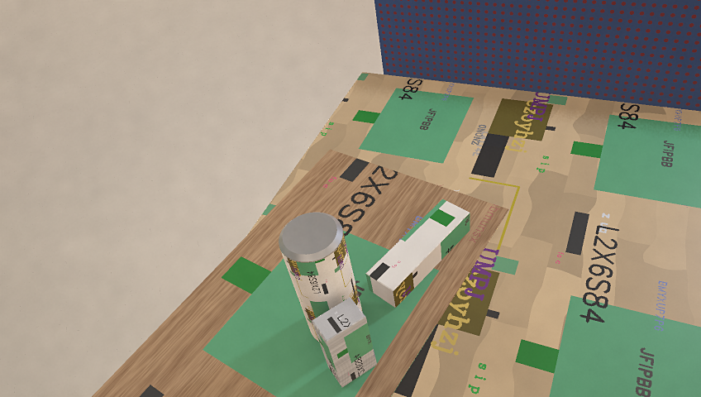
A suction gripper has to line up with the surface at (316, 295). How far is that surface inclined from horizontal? Approximately 90°
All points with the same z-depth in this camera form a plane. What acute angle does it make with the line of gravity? Approximately 44°
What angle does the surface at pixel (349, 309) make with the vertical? Approximately 90°
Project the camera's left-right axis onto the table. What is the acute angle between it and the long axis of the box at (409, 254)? Approximately 47°
